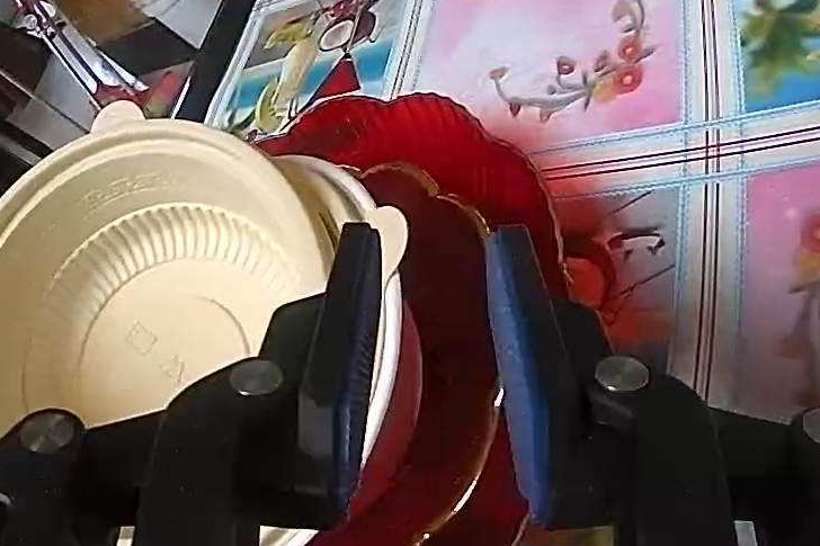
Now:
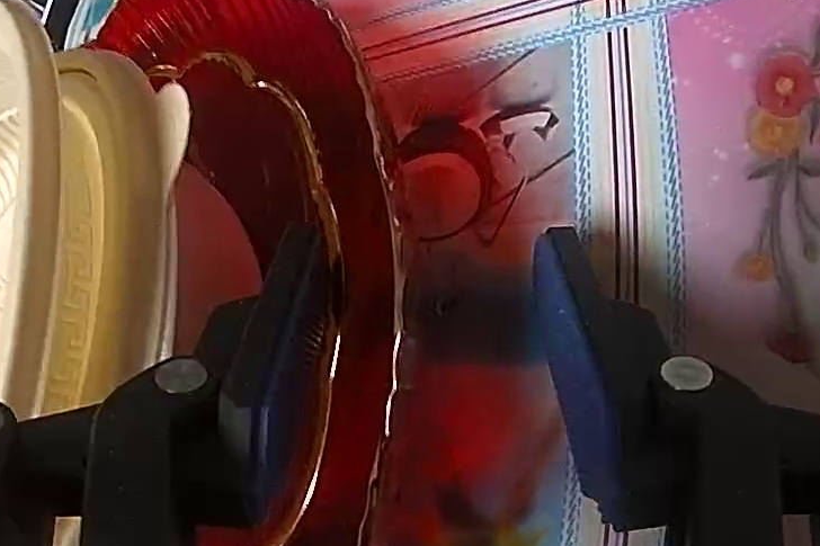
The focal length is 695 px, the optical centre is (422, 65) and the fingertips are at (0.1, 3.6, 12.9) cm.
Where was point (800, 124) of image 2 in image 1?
out of view
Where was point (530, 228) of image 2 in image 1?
[637, 314]
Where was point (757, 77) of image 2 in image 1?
[803, 225]
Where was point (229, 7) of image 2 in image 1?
[424, 134]
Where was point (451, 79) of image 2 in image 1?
[586, 205]
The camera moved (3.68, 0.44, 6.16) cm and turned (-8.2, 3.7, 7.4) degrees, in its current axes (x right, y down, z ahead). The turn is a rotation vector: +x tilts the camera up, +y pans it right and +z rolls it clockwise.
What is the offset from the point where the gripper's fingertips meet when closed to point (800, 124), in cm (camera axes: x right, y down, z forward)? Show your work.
Match in image 1: out of view, so can't triangulate
Estimated depth: about 11.5 cm
Right of the camera: about 7.0 cm
Down from the camera: about 1.1 cm
From the fingertips = (right, down, depth) - fingertips = (7.0, 1.1, 11.5) - (0.1, 3.6, 12.9) = (6.9, -2.5, -1.4) cm
Between the fingers? no
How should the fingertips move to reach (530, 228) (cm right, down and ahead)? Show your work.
Match in image 1: (637, 314)
Lens distortion: too large to triangulate
Estimated depth: about 14.1 cm
Right of the camera = (x - centre x) * depth / focal length = (530 - 422) * 14.1 / 695 = 2.2 cm
Down from the camera = (y - centre y) * depth / focal length = (228 - 65) * 14.1 / 695 = 3.3 cm
From the fingertips = (right, down, depth) - fingertips = (2.2, 3.3, 14.1) - (0.1, 3.6, 12.9) = (2.1, -0.3, 1.2) cm
Between the fingers? maybe
